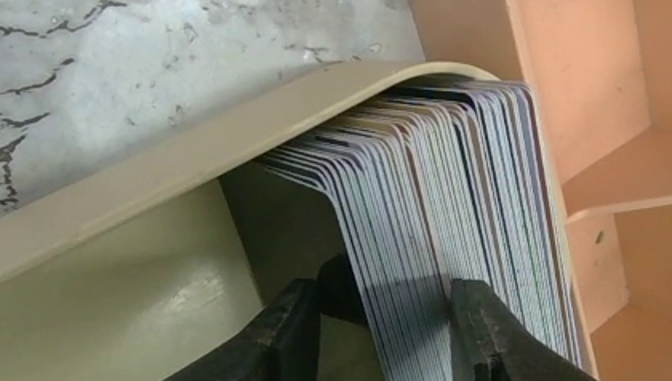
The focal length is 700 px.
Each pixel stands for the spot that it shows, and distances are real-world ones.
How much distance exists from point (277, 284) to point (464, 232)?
51 millimetres

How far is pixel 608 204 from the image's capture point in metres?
0.186

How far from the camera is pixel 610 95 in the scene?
8.17 inches

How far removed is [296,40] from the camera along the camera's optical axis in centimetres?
18.4

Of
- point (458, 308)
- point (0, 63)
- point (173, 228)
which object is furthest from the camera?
point (173, 228)

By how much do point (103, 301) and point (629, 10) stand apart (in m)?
0.169

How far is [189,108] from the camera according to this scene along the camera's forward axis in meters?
0.175

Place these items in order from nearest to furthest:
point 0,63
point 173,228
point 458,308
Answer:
point 458,308 → point 0,63 → point 173,228

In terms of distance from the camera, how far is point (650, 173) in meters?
0.192

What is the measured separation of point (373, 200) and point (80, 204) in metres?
0.056

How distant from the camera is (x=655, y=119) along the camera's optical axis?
8.47 inches

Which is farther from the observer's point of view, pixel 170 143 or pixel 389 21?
pixel 389 21

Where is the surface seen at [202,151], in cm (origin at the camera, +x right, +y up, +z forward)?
(-2.7, 0.8, 14.8)

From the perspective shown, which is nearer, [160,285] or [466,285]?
[466,285]

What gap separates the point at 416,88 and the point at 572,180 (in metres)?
0.075

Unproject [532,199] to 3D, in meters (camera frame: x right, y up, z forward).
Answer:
(0.044, -0.002, 0.153)

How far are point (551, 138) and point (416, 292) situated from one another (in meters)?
0.083

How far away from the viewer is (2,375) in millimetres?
165

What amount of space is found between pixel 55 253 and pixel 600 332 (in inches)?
8.33

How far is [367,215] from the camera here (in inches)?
5.26

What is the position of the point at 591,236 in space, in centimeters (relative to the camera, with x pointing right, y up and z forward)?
(9.6, -1.7, 25.2)

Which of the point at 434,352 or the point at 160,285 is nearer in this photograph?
the point at 434,352

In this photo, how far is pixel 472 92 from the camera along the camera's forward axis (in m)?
0.148
